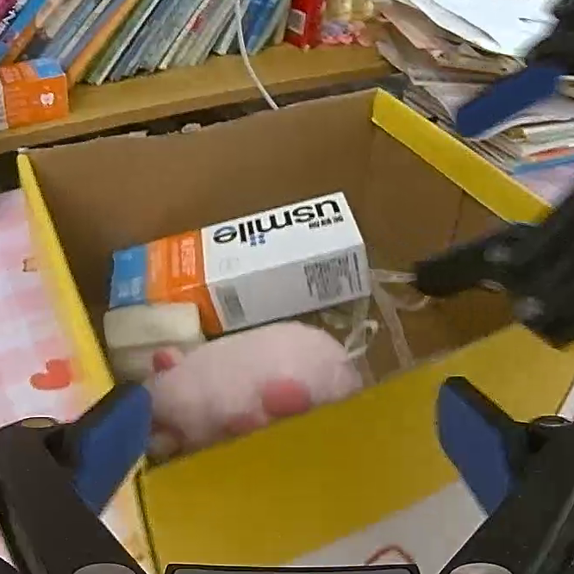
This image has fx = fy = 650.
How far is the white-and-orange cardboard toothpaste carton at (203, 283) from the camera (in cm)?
36.0
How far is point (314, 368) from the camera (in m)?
0.274
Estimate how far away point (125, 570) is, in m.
0.062
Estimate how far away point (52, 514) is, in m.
0.072
